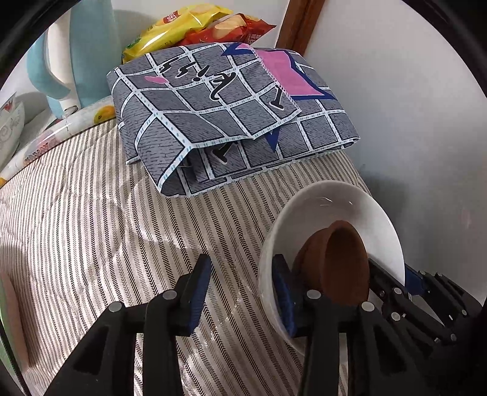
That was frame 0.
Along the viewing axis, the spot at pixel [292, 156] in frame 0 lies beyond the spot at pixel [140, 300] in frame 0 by 7.4 cm.
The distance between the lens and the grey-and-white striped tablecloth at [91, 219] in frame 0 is 13.2 cm.
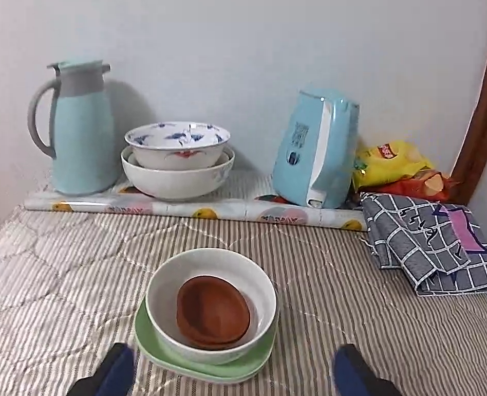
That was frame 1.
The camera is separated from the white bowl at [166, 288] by 29.0 cm.
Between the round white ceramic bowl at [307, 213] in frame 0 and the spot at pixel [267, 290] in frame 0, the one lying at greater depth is the round white ceramic bowl at [307, 213] in frame 0.
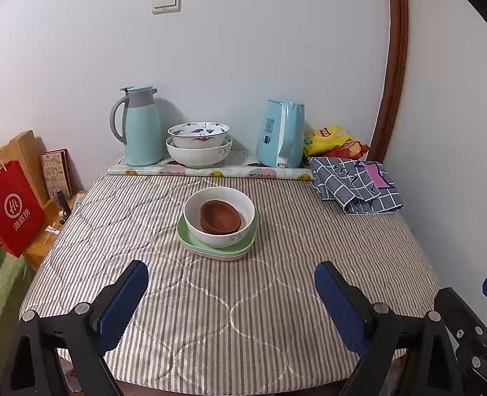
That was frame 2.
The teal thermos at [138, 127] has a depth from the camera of 54.1 cm.
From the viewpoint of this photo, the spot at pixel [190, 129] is 66.6 cm away.
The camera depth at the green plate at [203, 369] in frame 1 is 25.8 cm.
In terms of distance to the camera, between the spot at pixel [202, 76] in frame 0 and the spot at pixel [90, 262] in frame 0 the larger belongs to the spot at pixel [202, 76] in frame 0.
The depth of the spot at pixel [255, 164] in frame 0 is 18.0 cm.
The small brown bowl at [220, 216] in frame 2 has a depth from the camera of 37.8 cm.
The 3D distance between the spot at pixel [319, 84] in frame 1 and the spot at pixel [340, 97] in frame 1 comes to 14.3 cm.
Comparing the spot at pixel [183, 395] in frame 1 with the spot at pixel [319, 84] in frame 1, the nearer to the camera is the spot at pixel [183, 395] in frame 1.
